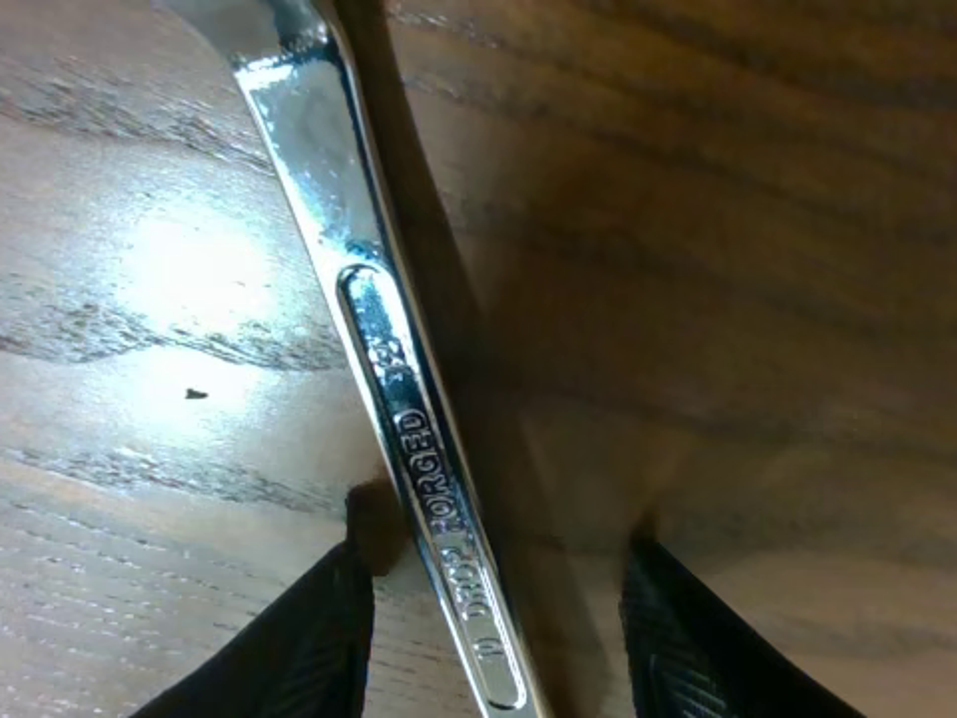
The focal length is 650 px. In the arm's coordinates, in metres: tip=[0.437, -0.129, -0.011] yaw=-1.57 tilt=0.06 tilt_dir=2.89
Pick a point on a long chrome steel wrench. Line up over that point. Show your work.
Long chrome steel wrench: pixel (411, 439)
Spot straight below the gripper: (493, 593)
Error right in the image: about -0.010 m
Error up in the image: about 0.027 m
Image right, in the arm's axes = (cos(yaw), sin(yaw)) = (cos(-1.57), sin(-1.57)) = (0.001, -1.000)
Image up, in the arm's axes = (-sin(yaw), cos(yaw)) = (1.000, 0.001)
Move = error right * image right + error up * image up = -0.010 * (0.001, -1.000) + 0.027 * (1.000, 0.001) = (0.027, 0.010) m
New position = tip + move = (0.437, -0.129) + (0.027, 0.010) = (0.464, -0.119) m
Length of the move = sqrt(0.027^2 + 0.010^2) = 0.029 m
Already lined up (within 0.02 m)? 0.029 >= 0.02, so no
